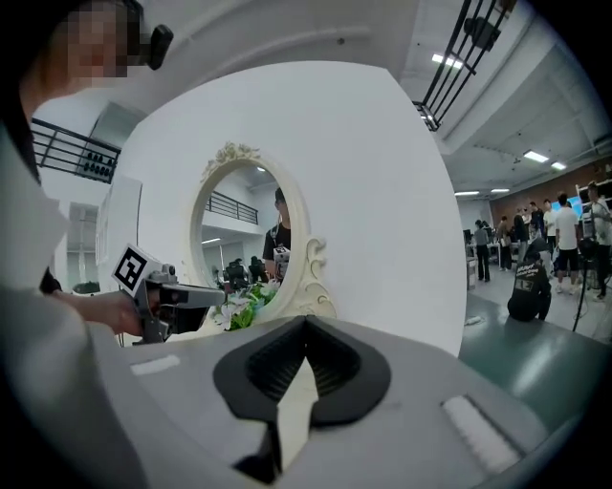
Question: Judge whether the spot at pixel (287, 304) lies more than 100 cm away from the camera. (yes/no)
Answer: no

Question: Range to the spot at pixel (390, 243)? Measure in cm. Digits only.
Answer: 39.7

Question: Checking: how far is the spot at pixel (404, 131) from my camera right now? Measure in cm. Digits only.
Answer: 40.1

